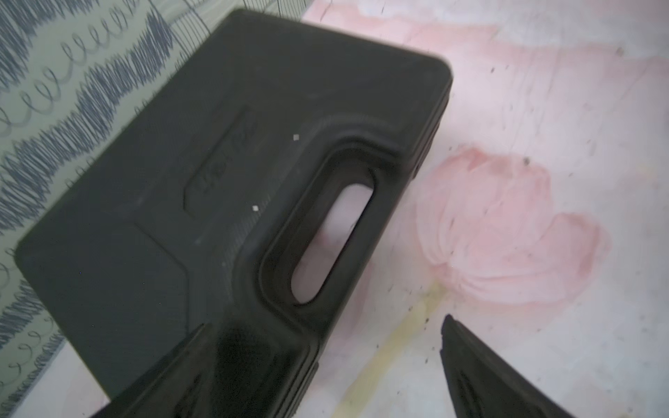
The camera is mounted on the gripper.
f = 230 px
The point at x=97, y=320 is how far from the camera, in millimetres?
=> ~114 mm.
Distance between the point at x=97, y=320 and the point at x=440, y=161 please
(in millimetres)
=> ~224 mm.
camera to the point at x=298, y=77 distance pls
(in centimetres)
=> ~14.5 cm.
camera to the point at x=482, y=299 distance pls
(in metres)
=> ~0.143 m.
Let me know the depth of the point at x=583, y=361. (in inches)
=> ~4.9 in.
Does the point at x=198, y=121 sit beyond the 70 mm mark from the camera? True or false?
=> True.
